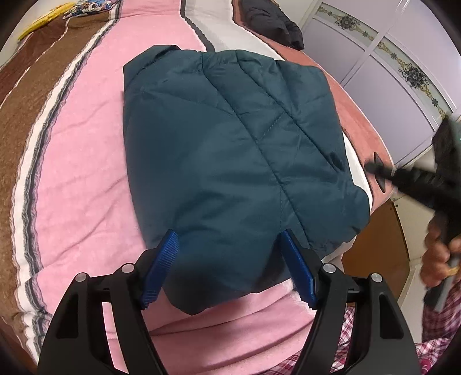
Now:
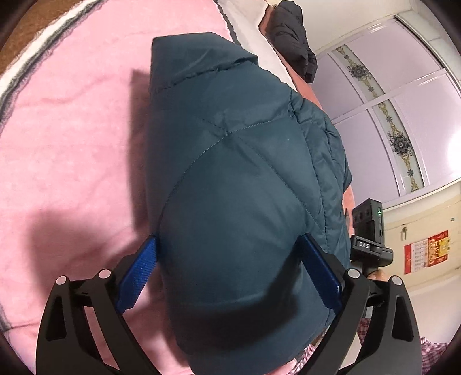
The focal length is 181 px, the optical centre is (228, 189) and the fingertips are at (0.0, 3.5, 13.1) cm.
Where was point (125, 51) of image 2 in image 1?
[114, 83]
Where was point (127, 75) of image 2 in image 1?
[119, 96]
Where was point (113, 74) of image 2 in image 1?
[109, 99]
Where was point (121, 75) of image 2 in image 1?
[115, 97]
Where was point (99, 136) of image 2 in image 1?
[107, 135]
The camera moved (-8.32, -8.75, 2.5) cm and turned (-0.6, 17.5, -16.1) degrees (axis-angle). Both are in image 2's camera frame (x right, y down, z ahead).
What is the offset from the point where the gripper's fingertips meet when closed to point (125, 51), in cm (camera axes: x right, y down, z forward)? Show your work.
Same point in image 1: (114, 83)
Lens distortion: too large to triangulate
Depth ≈ 14.9 cm
Right of the camera ≈ -13.2 cm
Down from the camera ≈ -17.6 cm
From the fingertips = (right, down, depth) - fingertips = (-13.2, -17.6, 14.9) - (0.0, 3.5, 13.1) = (-13.2, -21.1, 1.8) cm
Between the fingers? no
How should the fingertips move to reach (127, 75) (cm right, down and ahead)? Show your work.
Same point in image 1: (119, 96)
Lens distortion: too large to triangulate
Depth ≈ 15.0 cm
Right of the camera ≈ -11.5 cm
Down from the camera ≈ -12.9 cm
From the fingertips = (right, down, depth) - fingertips = (-11.5, -12.9, 15.0) - (0.0, 3.5, 13.1) = (-11.5, -16.4, 1.9) cm
Between the fingers? no
